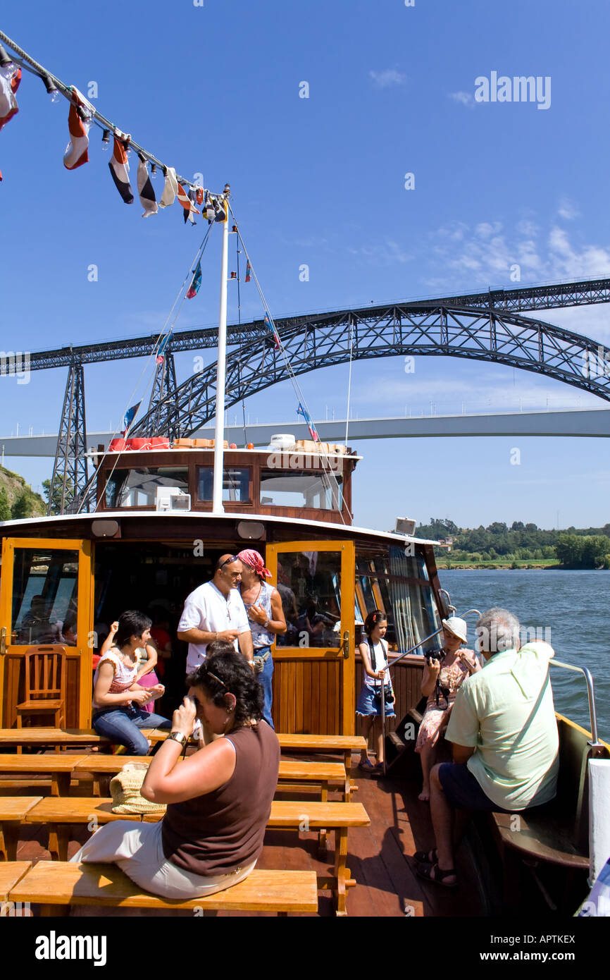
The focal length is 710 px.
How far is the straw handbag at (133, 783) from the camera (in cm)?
297.1
